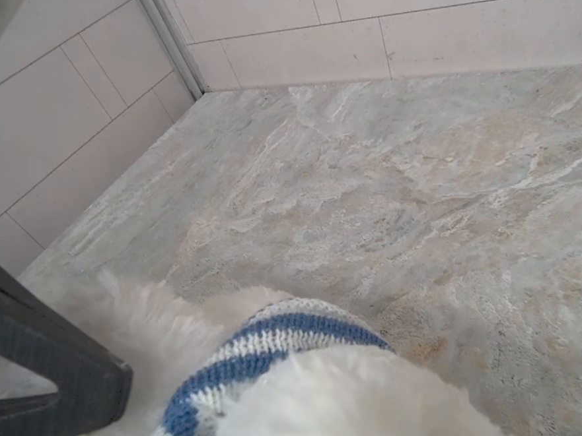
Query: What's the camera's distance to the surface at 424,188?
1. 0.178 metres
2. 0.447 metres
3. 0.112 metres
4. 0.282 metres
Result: 2.
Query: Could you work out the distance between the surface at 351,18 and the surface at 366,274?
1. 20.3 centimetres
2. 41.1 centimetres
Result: 2.
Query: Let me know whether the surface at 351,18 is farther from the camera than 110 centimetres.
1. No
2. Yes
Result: 1.
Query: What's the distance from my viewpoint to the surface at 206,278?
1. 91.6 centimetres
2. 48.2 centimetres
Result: 2.
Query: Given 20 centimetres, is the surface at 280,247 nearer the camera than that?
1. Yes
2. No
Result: 2.
